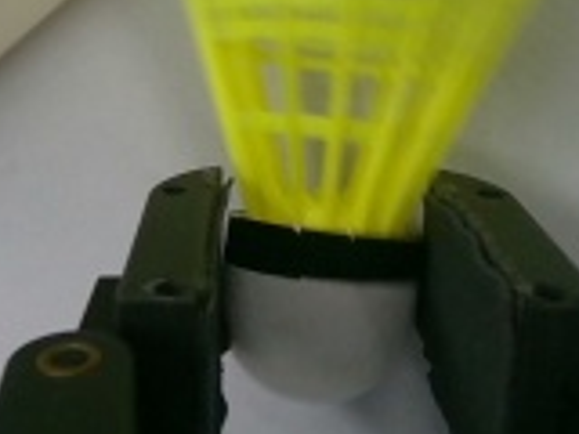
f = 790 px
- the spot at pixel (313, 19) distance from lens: 8 cm.
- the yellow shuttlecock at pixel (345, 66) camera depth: 8 cm.
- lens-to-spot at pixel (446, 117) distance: 9 cm.
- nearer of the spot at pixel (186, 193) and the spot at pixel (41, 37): The spot at pixel (186, 193).
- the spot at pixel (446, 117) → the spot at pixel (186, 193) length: 3 cm.
